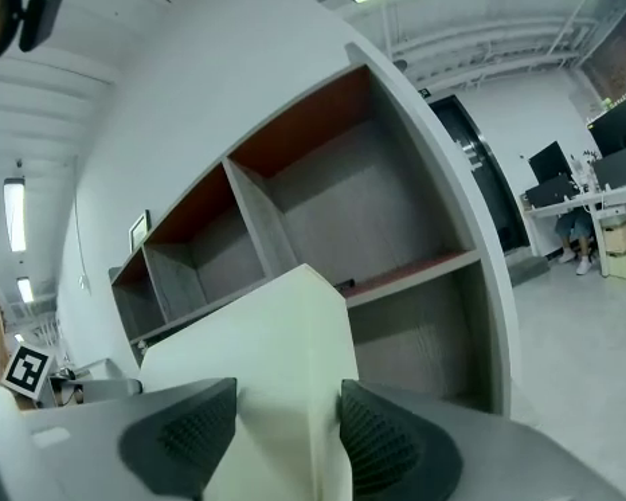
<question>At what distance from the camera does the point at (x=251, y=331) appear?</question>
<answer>Around 9.9 cm.</answer>
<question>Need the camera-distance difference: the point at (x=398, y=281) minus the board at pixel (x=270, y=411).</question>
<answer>Around 14.3 cm.</answer>
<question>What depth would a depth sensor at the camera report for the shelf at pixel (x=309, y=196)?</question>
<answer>Around 39.3 cm.</answer>
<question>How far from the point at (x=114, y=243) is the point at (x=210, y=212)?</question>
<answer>Around 75.4 cm.</answer>
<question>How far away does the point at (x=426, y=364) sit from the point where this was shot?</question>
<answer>Around 31.8 cm.</answer>
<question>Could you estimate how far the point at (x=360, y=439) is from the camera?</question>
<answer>Around 6.3 cm.</answer>
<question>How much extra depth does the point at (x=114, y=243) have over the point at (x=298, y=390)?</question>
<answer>Around 63.6 cm.</answer>
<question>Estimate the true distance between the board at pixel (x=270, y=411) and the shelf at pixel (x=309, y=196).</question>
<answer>Around 36.5 cm.</answer>
